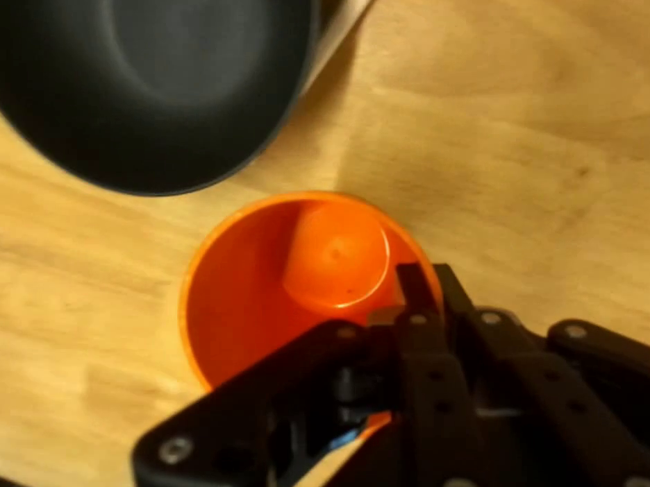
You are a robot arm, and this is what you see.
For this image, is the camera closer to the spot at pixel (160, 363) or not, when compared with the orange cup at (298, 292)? No.
